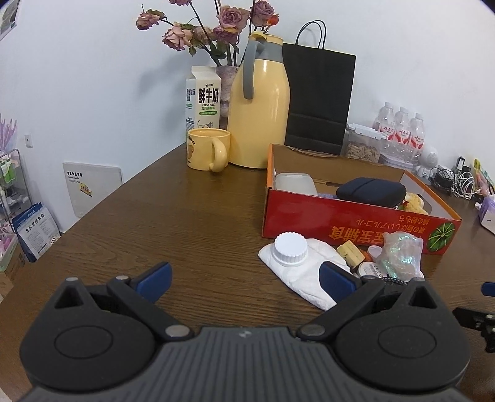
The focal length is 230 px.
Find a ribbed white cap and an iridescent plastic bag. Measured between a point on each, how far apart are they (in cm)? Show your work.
Ribbed white cap: pixel (289, 250), depth ≈ 23.9 cm
Iridescent plastic bag: pixel (399, 257), depth ≈ 21.1 cm
Offset across the image ≈ 12.4 cm
Depth offset = 23.9 - 21.1 = 2.8 cm
Straight-line distance = √(offset across the image² + depth offset²) = √(12.4² + 2.8²) = 12.7 cm
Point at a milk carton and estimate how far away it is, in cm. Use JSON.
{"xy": [203, 81], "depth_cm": 50.8}
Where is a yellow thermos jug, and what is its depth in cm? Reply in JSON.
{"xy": [260, 94], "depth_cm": 43.8}
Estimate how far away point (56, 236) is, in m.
1.089
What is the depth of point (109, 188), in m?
0.920
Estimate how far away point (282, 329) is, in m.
0.060
